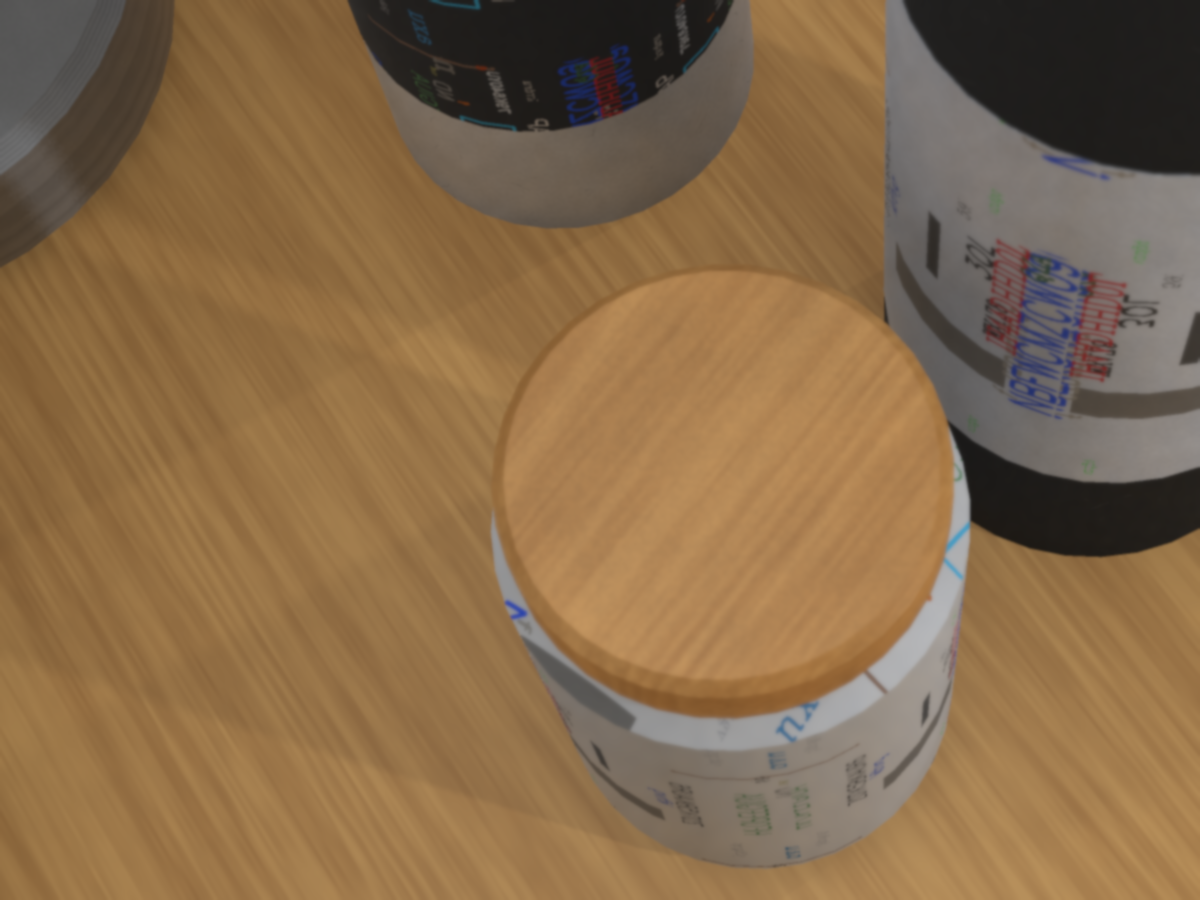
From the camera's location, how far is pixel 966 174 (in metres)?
0.316

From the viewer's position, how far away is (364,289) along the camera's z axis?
1.527 feet

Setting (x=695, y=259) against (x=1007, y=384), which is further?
(x=695, y=259)

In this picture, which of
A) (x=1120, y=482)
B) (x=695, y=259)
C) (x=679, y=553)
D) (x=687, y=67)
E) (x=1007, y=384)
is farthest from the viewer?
(x=695, y=259)

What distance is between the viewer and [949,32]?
11.40 inches

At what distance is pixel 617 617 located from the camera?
31.7 cm

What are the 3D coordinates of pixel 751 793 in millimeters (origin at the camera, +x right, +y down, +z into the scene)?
(23, 52, 354)

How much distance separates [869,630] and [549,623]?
44mm

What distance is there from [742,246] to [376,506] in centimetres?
8.9

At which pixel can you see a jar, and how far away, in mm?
[736, 559], 318 mm

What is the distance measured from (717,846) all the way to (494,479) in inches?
3.87

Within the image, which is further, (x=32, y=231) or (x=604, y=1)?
(x=32, y=231)

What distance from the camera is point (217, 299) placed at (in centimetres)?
46.8

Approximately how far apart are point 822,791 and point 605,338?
83 mm

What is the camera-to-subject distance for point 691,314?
0.332 meters

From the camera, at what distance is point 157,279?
0.472m

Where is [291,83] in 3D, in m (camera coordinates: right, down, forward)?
(-0.064, -0.077, 0.485)

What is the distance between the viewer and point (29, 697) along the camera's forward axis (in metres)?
0.442
